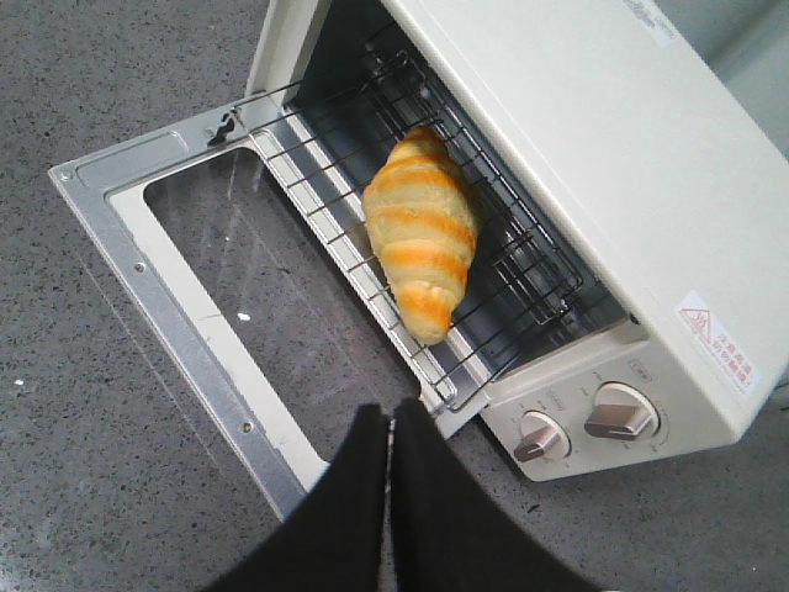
width (the golden-yellow bread) - 7 cm.
the golden-yellow bread longest dimension - 12 cm.
farther from viewpoint the golden-yellow bread vs the oven - The golden-yellow bread.
